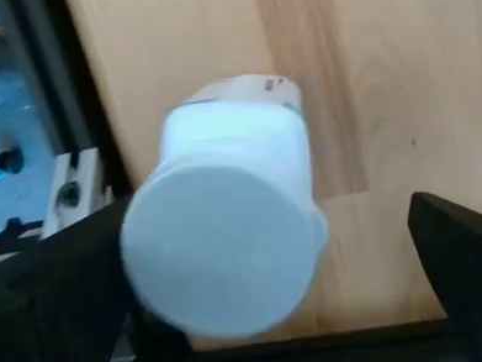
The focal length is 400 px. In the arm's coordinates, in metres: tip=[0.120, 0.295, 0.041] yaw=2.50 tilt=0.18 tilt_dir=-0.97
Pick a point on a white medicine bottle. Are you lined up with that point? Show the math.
White medicine bottle: at (226, 214)
Going straight down, the gripper lands at: (290, 207)
Offset right in the picture ≈ -0.010 m
Offset up in the picture ≈ 0.015 m
Picture right, in the arm's axes = (cos(yaw), sin(yaw)) = (cos(2.50), sin(2.50)) = (-0.801, 0.598)
Picture up, in the arm's axes = (-sin(yaw), cos(yaw)) = (-0.598, -0.801)
Move = offset right * picture right + offset up * picture up = -0.010 * (-0.801, 0.598) + 0.015 * (-0.598, -0.801) = (-0.001, -0.018) m
Target = tip + move = (0.120, 0.295) + (-0.001, -0.018) = (0.119, 0.277) m
Length of the move = sqrt((-0.001)^2 + (-0.018)^2) = 0.018 m
Lined up (within 0.02 m)? 0.018 < 0.02, so yes
